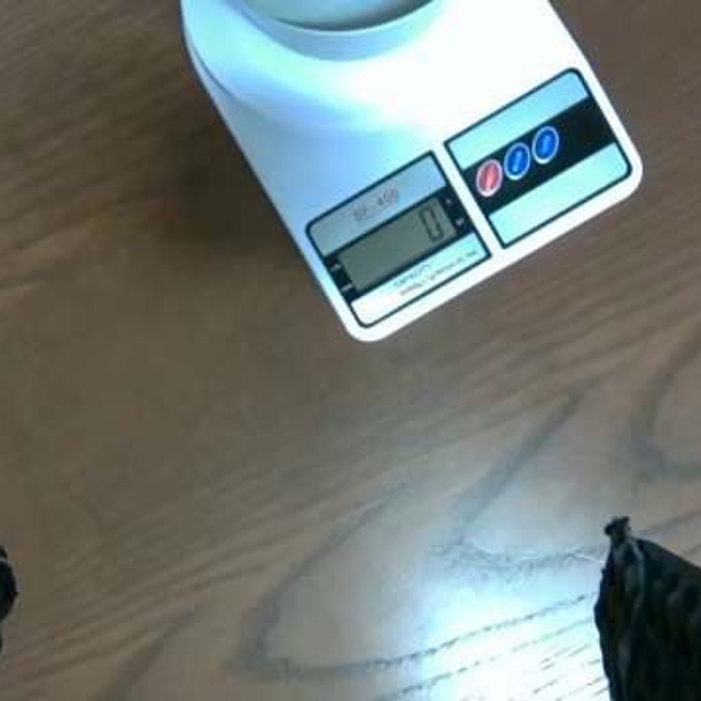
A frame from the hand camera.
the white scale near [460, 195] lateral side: right
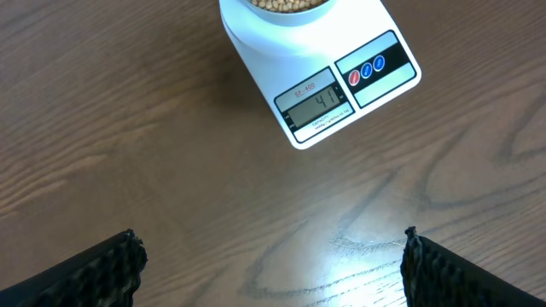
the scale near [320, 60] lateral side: right
